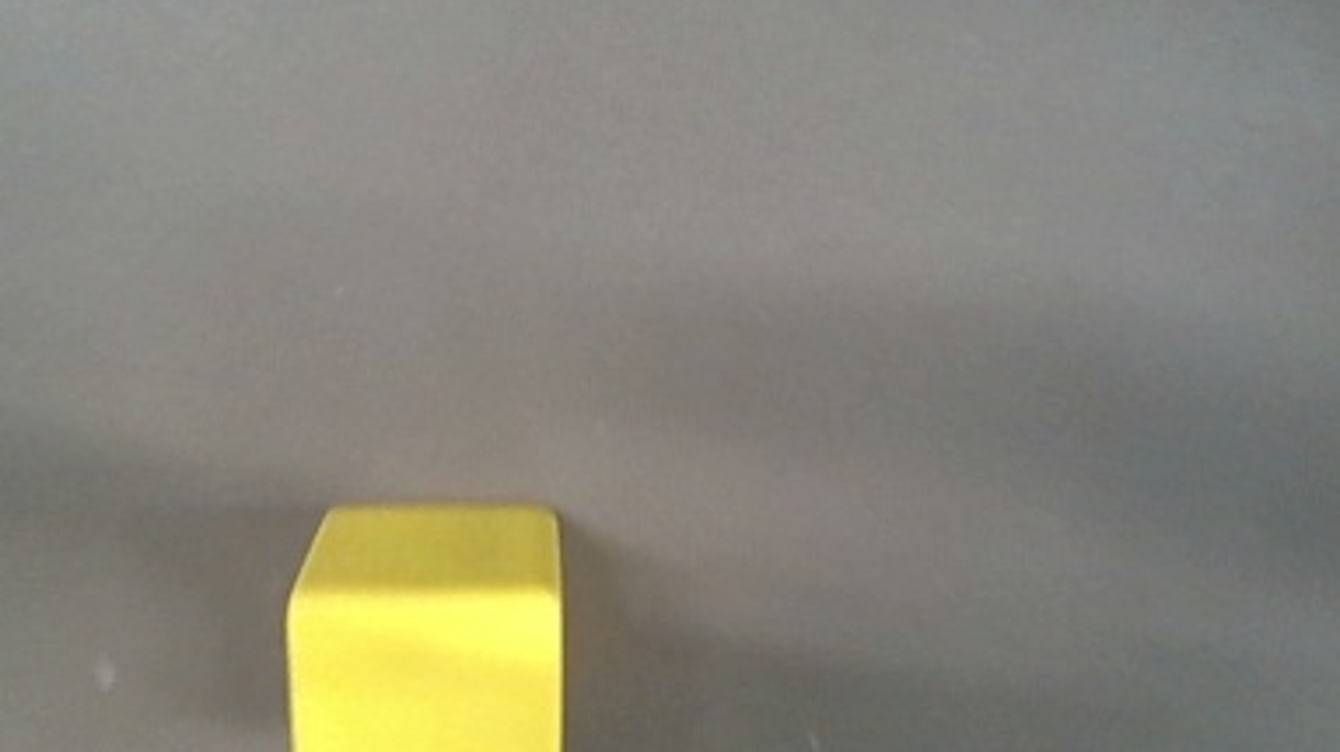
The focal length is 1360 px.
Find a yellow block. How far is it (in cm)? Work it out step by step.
Position in the image: (421, 613)
Endpoints: (292, 673), (561, 673)
Span in pixels = 561 - 292 = 269 px
Physical span ≈ 4.8 cm
Distance = focal length * physical span / span in pixels = 1360 * 4.8 / 269 = 24.3 cm
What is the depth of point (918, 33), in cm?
26.4
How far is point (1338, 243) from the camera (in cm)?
27.2
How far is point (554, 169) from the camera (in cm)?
27.2
